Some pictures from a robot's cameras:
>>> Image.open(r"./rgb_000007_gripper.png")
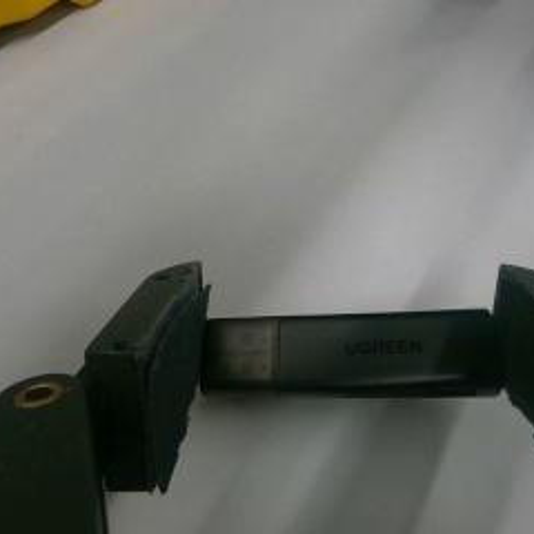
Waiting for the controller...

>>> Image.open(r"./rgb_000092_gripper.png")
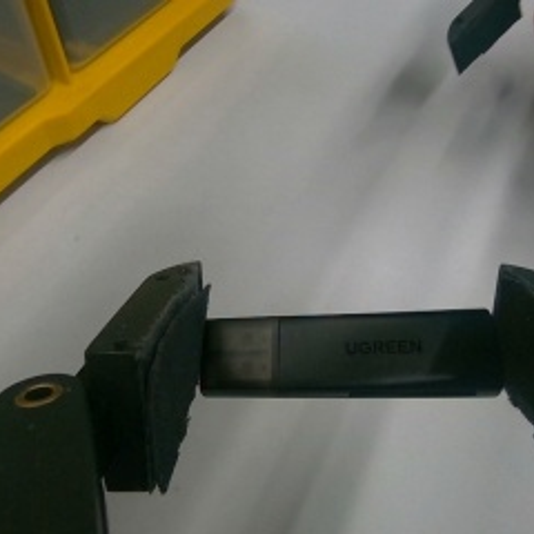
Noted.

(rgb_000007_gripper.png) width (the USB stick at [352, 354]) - 0.6 inches.
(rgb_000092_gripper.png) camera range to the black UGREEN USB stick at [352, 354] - 3.4 inches.
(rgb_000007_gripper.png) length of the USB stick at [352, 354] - 2.1 inches.
